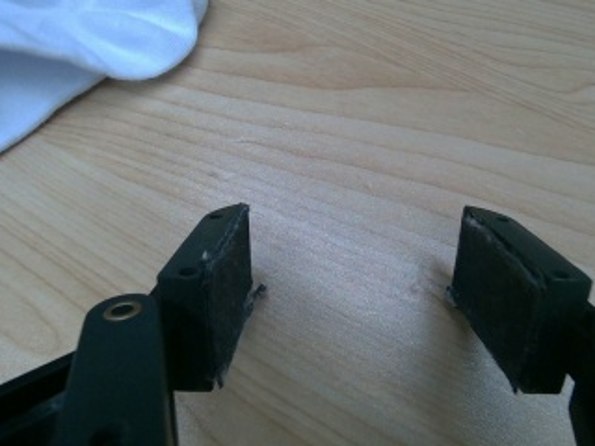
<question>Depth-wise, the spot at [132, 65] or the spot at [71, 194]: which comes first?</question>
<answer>The spot at [71, 194].</answer>
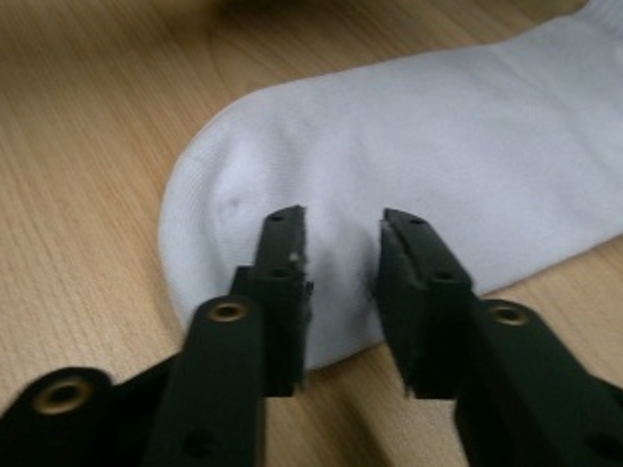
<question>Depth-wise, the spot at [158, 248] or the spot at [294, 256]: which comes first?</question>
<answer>The spot at [294, 256].</answer>
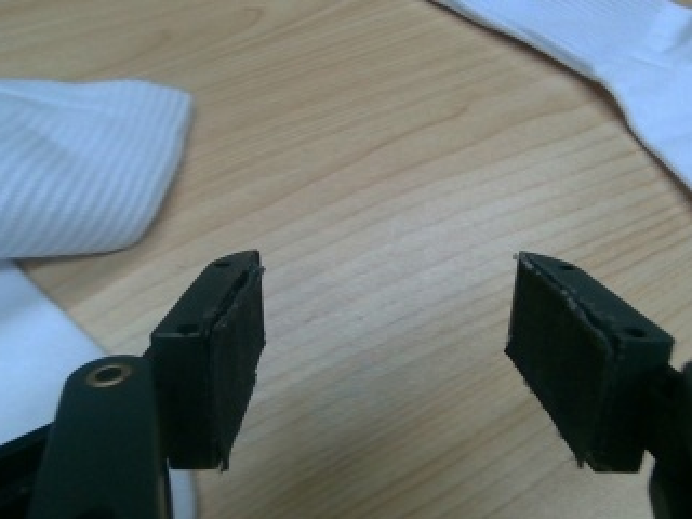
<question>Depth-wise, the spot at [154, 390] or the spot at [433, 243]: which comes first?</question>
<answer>The spot at [154, 390].</answer>
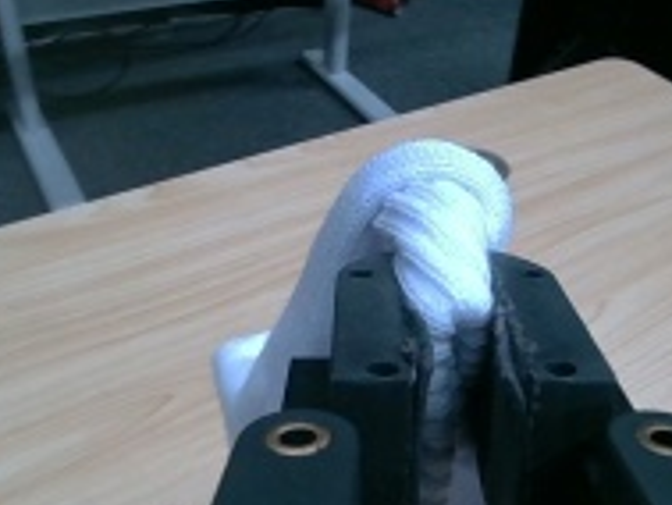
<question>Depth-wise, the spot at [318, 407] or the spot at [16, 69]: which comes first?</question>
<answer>The spot at [318, 407].</answer>
